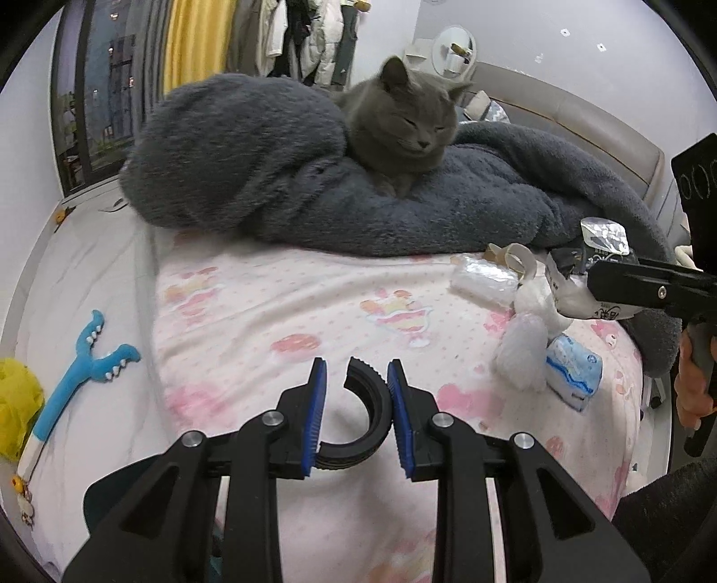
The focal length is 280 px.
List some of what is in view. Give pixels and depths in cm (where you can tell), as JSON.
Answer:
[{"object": "pink patterned bed sheet", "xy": [269, 314], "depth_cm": 17.5}, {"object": "grey cat", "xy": [403, 126], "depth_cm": 23.0}, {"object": "heaped grey fleece blanket", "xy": [269, 171], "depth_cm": 19.1}, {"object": "blue toy", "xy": [85, 359]}]

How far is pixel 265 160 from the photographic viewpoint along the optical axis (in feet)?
0.613

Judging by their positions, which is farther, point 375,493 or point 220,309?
point 220,309

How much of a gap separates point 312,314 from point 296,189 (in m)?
0.104

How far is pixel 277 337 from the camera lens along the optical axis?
167mm

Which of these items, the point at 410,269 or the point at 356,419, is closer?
the point at 356,419

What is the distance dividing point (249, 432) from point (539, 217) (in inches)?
15.62

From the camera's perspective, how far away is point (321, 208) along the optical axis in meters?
0.227

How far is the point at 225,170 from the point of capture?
6.91 inches

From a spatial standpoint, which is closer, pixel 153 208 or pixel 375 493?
pixel 375 493

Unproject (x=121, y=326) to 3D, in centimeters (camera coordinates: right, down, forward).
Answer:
(-65.0, 7.9, 55.3)

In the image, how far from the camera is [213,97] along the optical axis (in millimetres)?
147

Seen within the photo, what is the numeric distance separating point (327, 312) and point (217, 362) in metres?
0.082

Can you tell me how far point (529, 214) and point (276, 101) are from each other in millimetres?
314

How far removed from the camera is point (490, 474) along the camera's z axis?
0.062m

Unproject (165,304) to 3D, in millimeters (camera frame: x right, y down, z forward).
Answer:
(-152, 6, 181)

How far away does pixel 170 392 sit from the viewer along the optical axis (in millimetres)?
149

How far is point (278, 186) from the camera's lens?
0.201 meters
